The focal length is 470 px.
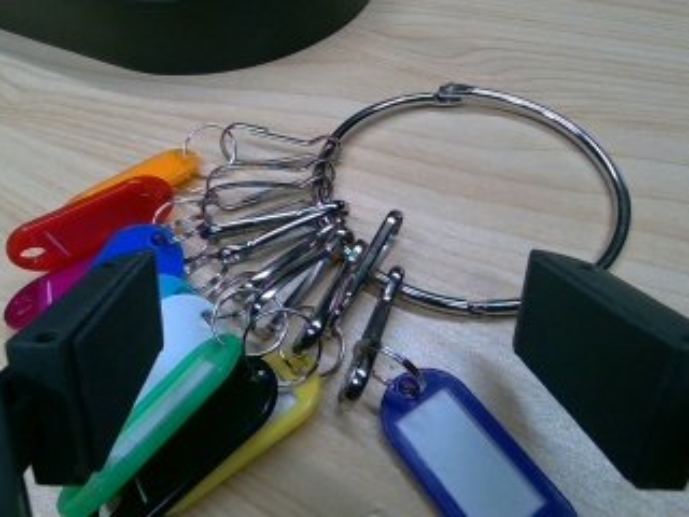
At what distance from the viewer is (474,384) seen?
0.113 meters

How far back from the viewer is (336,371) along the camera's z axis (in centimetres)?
11.5

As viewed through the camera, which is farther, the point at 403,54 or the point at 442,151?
the point at 403,54

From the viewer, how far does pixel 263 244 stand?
13.0 cm

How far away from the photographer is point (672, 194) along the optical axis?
14.3 centimetres

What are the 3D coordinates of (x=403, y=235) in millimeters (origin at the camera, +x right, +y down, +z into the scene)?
(17, -6, 137)

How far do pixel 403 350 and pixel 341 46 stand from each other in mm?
132

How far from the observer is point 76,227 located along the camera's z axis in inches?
4.77

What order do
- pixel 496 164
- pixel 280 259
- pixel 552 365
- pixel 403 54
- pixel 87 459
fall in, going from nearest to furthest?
pixel 87 459 < pixel 552 365 < pixel 280 259 < pixel 496 164 < pixel 403 54

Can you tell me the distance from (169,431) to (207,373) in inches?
0.53

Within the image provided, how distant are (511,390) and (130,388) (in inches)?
3.26

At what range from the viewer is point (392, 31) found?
19.6 cm

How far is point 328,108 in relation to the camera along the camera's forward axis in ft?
0.556

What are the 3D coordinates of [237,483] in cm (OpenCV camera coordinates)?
(-2.3, 4.9, 10.0)

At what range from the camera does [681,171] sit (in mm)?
148

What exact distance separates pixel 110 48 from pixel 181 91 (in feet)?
0.125

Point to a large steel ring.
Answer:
[532,184]

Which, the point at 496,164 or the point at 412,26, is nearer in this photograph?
the point at 496,164
